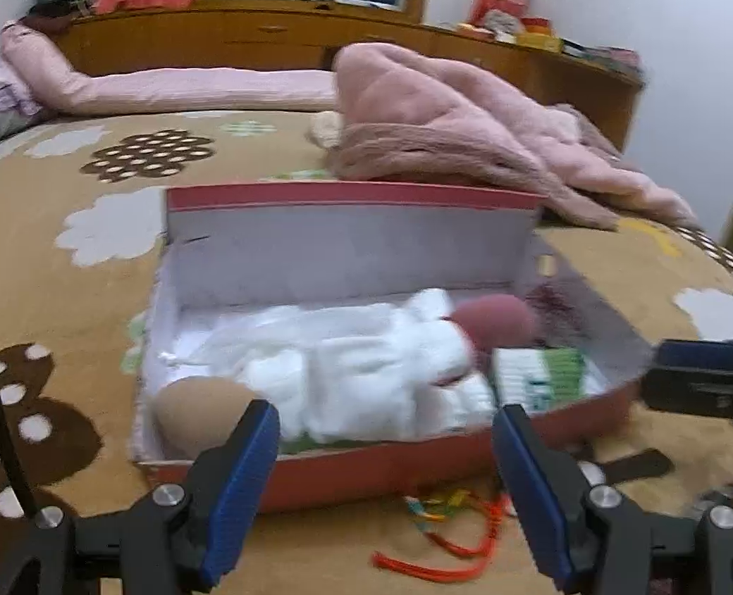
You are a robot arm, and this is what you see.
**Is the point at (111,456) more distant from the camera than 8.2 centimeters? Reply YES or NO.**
YES

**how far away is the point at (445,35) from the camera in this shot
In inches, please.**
80.8 inches

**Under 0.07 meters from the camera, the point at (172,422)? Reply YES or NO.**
NO

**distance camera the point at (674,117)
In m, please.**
1.447 meters

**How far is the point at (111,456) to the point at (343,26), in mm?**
2325 millimeters

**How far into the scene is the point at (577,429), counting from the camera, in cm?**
21.0 centimeters

